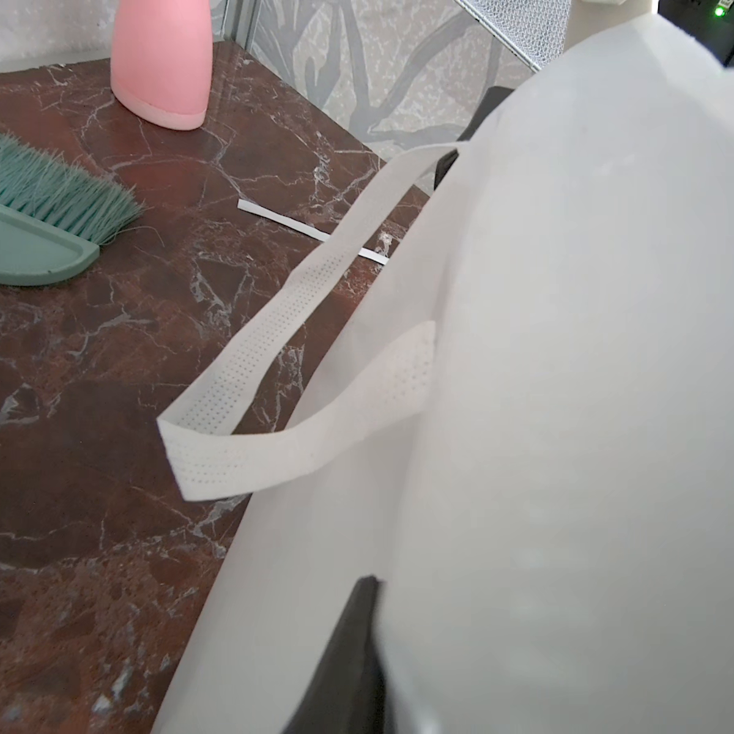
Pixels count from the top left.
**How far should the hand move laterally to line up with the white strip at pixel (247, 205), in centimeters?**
left 16.2cm

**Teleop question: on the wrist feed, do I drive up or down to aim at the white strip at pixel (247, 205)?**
up

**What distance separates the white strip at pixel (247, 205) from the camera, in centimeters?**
41.1cm

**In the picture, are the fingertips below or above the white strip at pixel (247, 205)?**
below

